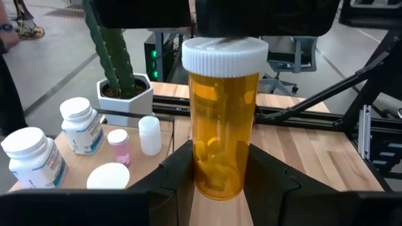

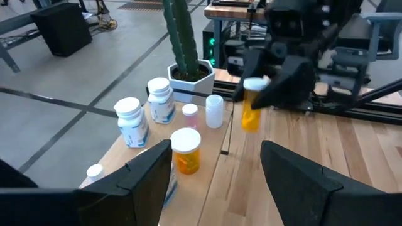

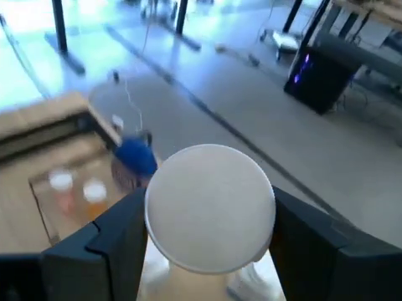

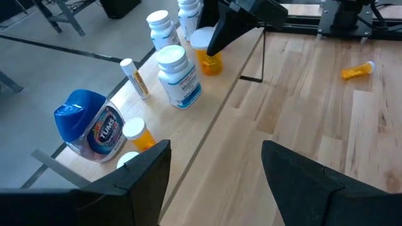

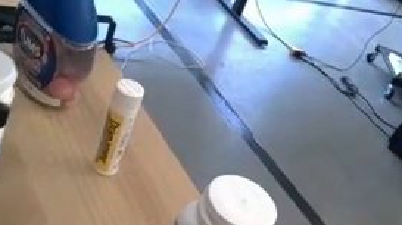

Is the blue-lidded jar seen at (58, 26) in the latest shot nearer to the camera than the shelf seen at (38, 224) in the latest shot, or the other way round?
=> The shelf.
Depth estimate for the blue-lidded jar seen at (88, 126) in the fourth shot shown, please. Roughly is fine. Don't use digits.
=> Two hundred thirty-four millimetres.
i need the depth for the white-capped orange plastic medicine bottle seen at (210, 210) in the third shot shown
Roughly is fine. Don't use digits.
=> Ninety-one millimetres.
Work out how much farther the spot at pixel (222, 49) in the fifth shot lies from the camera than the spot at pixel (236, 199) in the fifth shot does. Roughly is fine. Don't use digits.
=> Two thousand six hundred eighty-two millimetres.
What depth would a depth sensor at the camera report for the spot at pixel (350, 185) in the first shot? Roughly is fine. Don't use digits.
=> Five hundred one millimetres.
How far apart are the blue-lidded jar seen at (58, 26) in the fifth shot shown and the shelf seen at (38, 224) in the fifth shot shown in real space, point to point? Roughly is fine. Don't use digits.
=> One hundred thirty-six millimetres.
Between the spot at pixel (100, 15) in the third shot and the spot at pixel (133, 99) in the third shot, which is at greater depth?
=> The spot at pixel (100, 15) in the third shot.
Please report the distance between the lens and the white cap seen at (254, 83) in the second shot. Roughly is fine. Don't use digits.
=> Two hundred twenty-eight millimetres.
